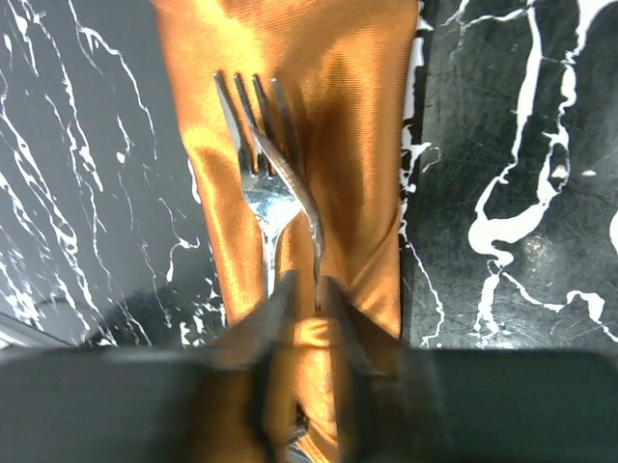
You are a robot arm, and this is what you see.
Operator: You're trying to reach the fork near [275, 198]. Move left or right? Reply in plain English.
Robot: From the hand's current position, the fork near [275, 198] is to the left.
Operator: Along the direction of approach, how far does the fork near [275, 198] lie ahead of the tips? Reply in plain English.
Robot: Only counting the approach direction, the fork near [275, 198] is forward of the fingertip plane by 2.2cm.
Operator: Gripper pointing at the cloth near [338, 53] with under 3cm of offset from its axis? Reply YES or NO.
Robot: NO.
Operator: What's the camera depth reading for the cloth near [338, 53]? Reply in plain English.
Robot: From the viewpoint of this photo, the cloth near [338, 53] is 11.3cm away.
